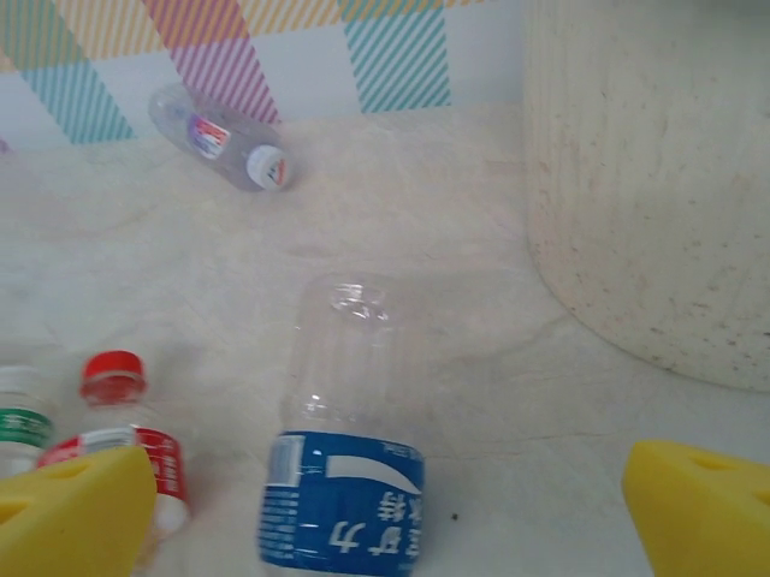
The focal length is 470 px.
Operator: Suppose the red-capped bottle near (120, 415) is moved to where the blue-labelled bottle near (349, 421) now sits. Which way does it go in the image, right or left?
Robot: right
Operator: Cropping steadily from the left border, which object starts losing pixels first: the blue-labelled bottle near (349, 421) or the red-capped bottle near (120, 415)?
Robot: the red-capped bottle
